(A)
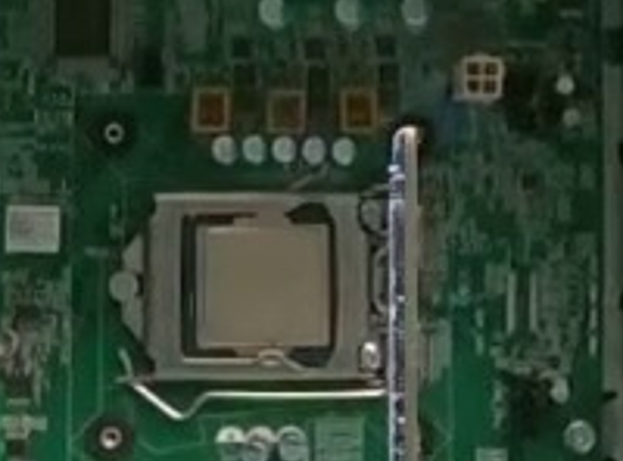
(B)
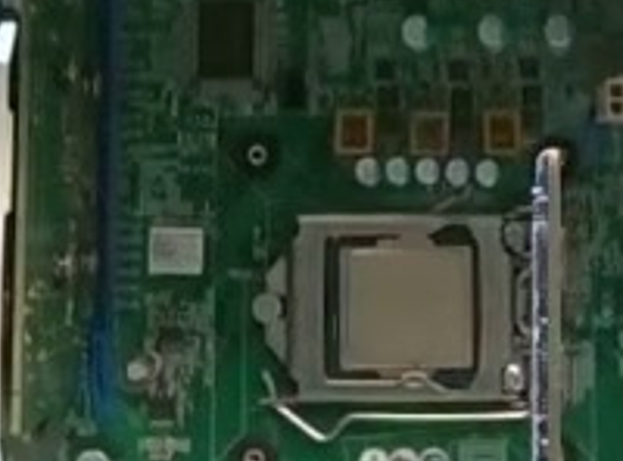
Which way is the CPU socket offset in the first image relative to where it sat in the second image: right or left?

left

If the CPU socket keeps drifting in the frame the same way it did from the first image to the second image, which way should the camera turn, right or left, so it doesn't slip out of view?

right

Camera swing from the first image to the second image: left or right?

left

